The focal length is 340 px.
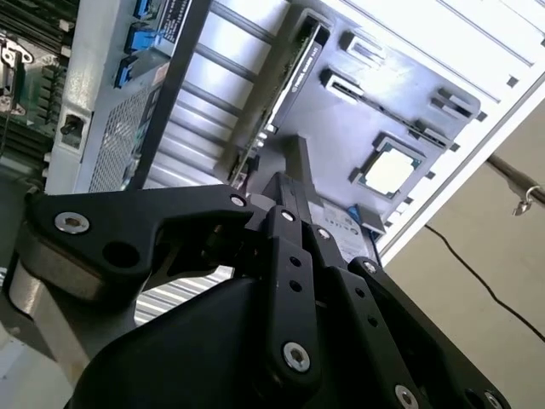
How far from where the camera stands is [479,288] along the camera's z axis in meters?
1.663

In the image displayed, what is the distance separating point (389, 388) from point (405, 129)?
0.335 meters

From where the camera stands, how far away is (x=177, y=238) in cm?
9.4

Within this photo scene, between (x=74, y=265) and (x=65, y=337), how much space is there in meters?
0.014

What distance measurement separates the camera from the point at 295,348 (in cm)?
6.4

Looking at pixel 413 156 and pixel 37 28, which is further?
pixel 413 156

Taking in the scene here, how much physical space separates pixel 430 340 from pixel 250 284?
5.2 cm

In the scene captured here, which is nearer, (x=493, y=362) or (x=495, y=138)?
(x=495, y=138)

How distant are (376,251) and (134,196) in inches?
12.58

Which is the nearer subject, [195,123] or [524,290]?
[195,123]

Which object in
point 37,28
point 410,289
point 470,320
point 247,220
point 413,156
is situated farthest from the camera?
point 470,320

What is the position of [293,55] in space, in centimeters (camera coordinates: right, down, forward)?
(1.7, -11.8, 26.9)

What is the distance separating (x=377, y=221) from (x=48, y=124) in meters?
0.370

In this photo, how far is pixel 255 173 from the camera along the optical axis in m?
0.349

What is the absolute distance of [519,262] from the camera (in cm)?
158.2

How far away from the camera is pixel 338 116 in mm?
350

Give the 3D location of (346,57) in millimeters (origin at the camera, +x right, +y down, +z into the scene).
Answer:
(71, -140, 320)

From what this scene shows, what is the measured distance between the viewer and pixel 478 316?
69.68 inches

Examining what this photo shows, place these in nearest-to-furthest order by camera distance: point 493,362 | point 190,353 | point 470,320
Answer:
point 190,353
point 470,320
point 493,362

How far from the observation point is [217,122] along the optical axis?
14.27 inches

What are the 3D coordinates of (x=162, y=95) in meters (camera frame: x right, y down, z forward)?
(-0.107, -0.106, 0.328)

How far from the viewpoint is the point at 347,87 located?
1.020ft

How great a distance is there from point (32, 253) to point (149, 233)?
0.023 m
